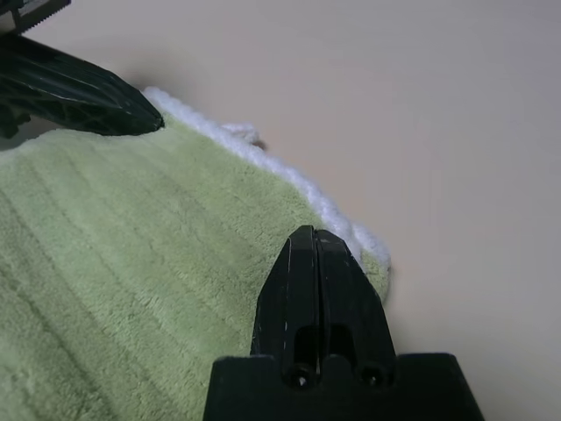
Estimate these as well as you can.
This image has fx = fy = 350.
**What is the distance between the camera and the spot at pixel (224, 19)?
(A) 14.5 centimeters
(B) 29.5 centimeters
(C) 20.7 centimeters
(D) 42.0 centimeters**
B

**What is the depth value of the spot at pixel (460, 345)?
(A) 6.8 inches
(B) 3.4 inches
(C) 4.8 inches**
C

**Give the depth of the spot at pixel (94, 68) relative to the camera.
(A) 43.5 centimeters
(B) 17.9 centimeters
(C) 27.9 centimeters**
B

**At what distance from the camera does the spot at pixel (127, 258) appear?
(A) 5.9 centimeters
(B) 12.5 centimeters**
B

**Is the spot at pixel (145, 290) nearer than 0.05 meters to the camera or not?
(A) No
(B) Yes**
A

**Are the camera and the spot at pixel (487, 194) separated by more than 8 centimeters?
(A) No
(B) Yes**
B

